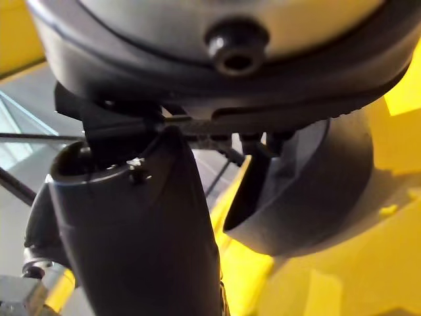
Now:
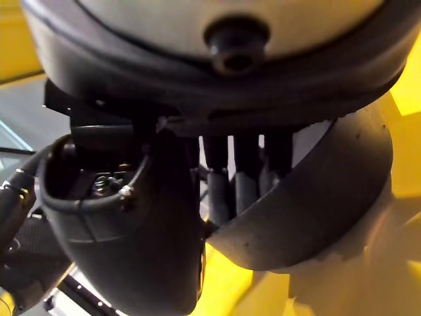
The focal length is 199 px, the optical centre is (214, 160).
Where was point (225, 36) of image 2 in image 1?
on the gripper
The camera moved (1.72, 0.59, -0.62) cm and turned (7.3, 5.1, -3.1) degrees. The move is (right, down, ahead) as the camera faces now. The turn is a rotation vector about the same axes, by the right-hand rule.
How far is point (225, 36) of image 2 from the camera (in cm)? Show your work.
In image 1: it moves with the camera, so can't triangulate
Depth: about 4.2 cm
